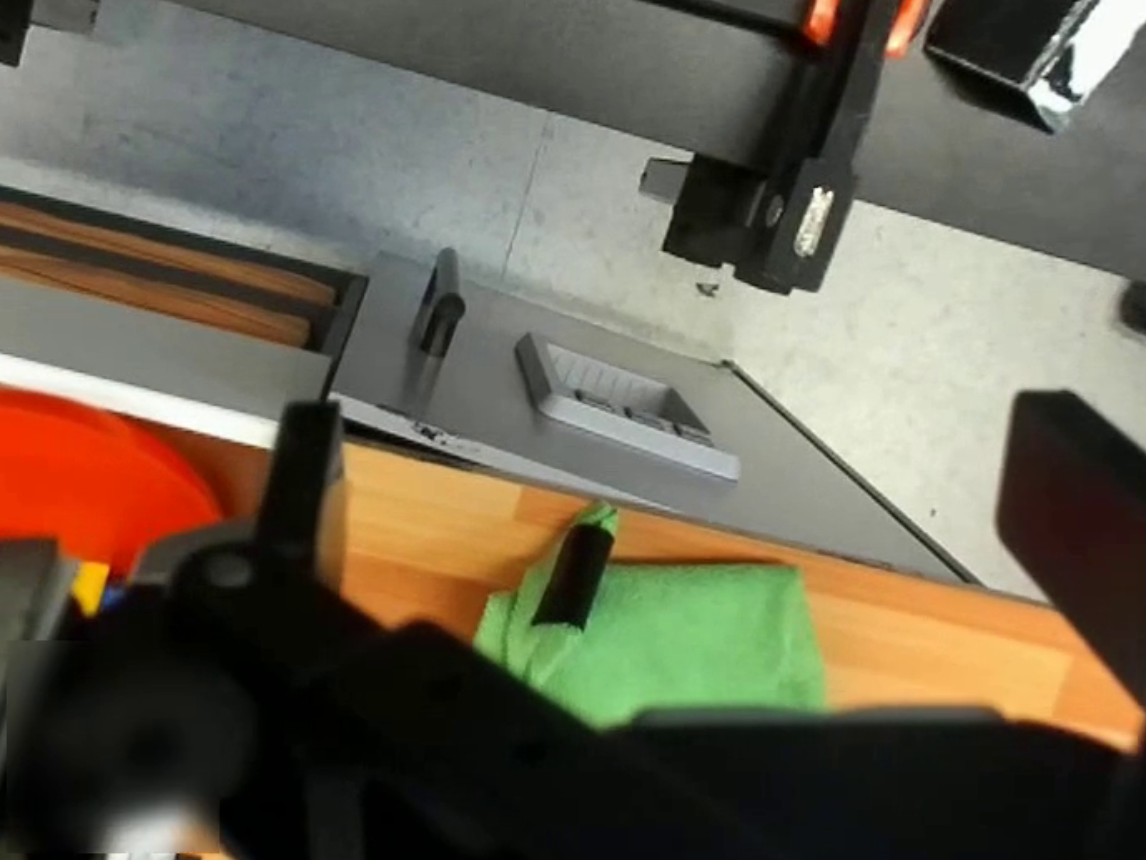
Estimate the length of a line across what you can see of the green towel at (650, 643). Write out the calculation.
True size ≈ 14.4 cm
Opposite edges: (476, 632), (818, 654)
Apparent size = √((818 − 476)² + (654 − 632)²) = 343 px
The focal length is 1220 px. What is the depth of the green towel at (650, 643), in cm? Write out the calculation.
Depth = focal length × true size / apparent size = 1220 × 14.4 / 343 = 51.2 cm
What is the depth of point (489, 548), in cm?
52.8
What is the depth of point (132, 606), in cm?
11.6
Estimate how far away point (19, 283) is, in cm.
66.0
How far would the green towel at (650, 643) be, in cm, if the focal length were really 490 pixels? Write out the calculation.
Depth = focal length × true size / apparent size = 490 × 14.4 / 343 = 20.6 cm
